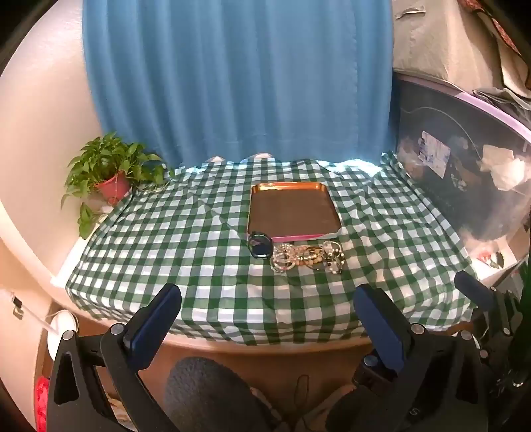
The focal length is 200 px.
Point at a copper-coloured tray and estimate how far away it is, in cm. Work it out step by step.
Pixel: (294, 210)
Opposite edges: (249, 213), (335, 210)
Apparent size = sqrt((335 - 249)**2 + (213 - 210)**2) = 86 px
True size ~ 26.3 cm
Distance from the camera = focal length * true size / apparent size = 200 * 26.3 / 86 = 61.2 cm
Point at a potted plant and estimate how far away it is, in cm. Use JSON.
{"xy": [109, 165], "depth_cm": 58.3}
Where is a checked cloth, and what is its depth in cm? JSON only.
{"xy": [179, 233], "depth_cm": 56.6}
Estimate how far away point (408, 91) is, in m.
0.502
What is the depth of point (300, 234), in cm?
53.9
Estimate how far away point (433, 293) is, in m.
0.351
